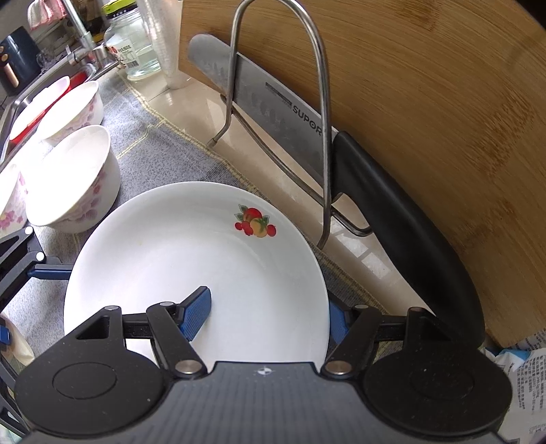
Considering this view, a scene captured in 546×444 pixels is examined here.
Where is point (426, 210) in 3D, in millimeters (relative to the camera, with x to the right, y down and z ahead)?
(76, -11, 105)

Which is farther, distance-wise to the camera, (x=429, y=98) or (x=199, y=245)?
(x=199, y=245)

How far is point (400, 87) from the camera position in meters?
0.09

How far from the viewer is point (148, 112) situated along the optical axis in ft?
0.84

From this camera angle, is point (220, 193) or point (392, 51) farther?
point (220, 193)

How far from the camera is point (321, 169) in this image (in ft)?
0.44

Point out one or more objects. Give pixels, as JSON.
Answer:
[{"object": "wire rack", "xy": [325, 119]}]

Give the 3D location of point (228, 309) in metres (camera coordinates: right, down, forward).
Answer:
(-0.022, 0.042, 0.135)

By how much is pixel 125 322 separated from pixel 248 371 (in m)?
0.05

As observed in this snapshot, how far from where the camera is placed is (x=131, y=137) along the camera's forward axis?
242mm

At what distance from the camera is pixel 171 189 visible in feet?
0.46

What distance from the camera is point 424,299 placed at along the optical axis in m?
0.10

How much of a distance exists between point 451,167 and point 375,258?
9.5 centimetres

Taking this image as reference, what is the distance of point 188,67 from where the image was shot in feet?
0.62

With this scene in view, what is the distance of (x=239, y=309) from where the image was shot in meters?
0.13

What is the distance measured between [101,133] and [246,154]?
142mm

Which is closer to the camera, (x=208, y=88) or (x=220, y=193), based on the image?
(x=220, y=193)

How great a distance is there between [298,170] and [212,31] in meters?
0.14
